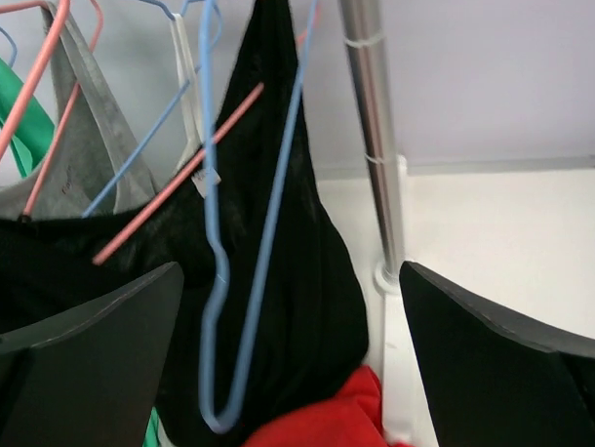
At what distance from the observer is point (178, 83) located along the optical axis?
0.50 metres

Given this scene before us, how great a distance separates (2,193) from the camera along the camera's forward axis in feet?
0.83

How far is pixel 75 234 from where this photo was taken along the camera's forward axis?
21.0 cm

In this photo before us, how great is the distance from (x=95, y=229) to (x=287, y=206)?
0.17 m

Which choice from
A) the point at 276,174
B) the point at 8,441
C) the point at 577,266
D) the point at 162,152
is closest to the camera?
the point at 8,441

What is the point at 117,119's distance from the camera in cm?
36.1

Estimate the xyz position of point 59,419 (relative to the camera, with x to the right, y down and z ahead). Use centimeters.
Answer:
(-4.7, 3.9, 7.3)

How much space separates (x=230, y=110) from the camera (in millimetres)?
289

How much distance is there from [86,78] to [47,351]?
33.3 centimetres

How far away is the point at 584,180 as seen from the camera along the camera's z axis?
1.686 ft

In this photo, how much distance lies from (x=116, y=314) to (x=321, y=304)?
317mm

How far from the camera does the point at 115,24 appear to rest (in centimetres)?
43.4

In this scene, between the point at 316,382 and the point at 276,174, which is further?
the point at 316,382

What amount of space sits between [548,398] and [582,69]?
1.661 feet

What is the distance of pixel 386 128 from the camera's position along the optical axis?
0.840 ft

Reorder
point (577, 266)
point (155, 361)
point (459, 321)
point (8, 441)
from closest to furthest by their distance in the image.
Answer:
point (8, 441) < point (459, 321) < point (155, 361) < point (577, 266)

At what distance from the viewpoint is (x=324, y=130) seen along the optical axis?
542 mm

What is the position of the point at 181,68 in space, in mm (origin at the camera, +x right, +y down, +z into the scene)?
(-101, -135, 330)

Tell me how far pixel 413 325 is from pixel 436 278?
0.083 feet

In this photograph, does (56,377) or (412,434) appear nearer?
(56,377)

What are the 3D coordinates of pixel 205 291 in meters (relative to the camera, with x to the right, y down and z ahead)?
(-0.073, 0.053, 0.298)

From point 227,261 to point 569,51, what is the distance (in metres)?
0.43

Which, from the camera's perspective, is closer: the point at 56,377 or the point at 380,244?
the point at 56,377
